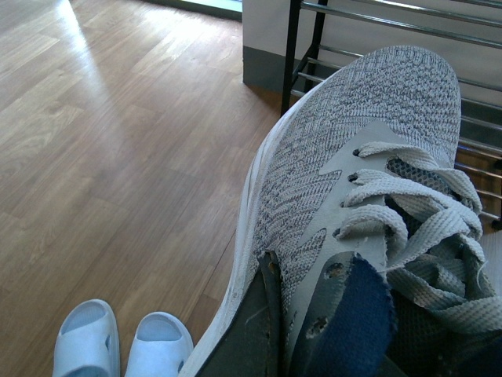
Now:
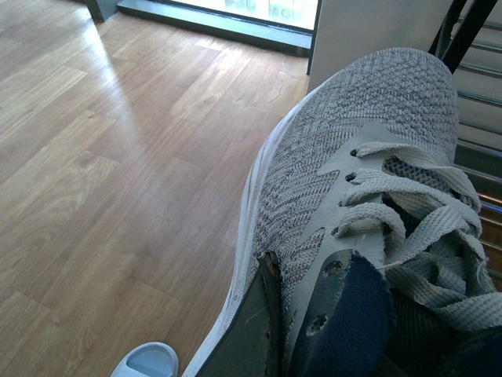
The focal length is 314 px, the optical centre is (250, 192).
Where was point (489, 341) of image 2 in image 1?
on the gripper
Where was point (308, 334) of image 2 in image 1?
on the gripper
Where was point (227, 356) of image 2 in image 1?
on the gripper
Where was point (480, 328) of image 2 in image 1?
on the gripper
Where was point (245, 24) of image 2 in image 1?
out of view
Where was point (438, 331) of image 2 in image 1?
on the gripper
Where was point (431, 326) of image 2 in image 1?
on the gripper
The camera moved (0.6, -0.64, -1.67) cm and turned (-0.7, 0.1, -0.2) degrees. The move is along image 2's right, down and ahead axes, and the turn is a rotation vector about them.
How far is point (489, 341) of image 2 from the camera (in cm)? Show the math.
In image 1: it moves with the camera, so can't triangulate
Depth ≈ 7.1 cm
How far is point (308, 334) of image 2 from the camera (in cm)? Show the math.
In image 1: it moves with the camera, so can't triangulate
Depth ≈ 6.2 cm
